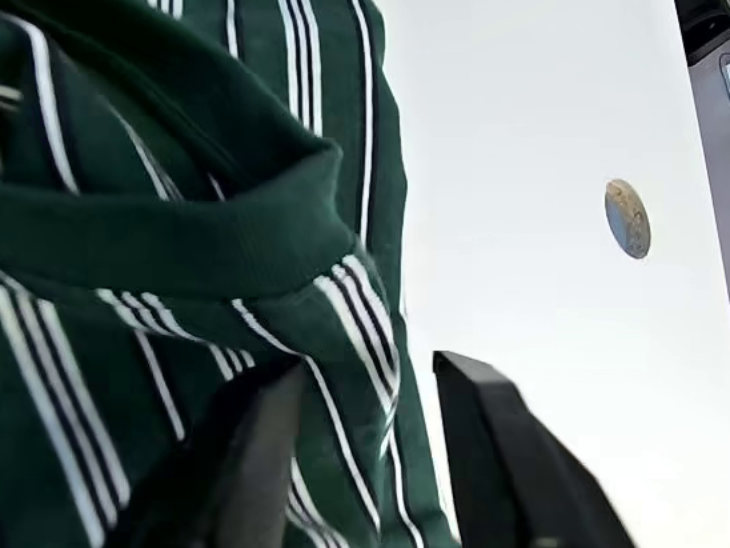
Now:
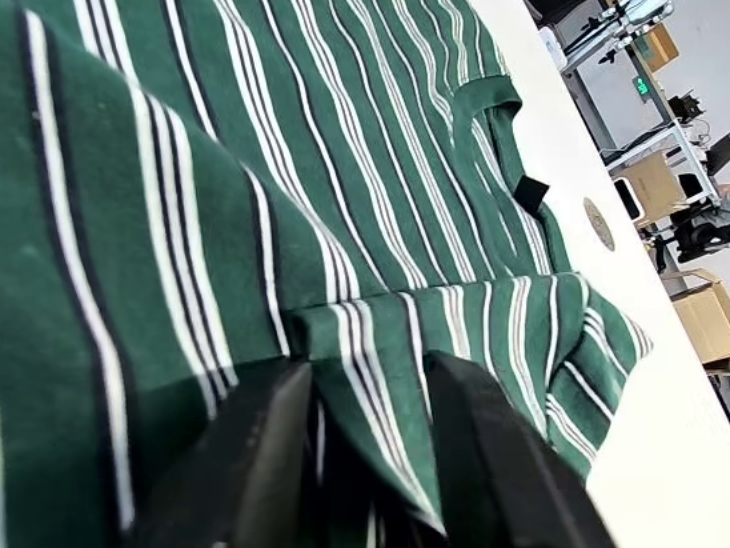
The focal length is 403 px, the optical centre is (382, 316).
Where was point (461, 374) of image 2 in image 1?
on the gripper
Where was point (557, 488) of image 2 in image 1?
on the gripper
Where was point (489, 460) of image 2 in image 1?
on the gripper
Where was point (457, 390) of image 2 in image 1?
on the gripper
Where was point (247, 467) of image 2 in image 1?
on the gripper
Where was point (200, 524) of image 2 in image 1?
on the gripper
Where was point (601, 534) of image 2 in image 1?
on the gripper
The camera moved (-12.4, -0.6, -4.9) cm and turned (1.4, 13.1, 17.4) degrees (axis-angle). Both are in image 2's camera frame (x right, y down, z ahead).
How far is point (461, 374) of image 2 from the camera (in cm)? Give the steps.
Same point in image 1: it moves with the camera, so can't triangulate
Depth by eye ≈ 8.3 cm
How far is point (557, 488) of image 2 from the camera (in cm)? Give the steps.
Same point in image 1: it moves with the camera, so can't triangulate
Depth by eye ≈ 5.8 cm
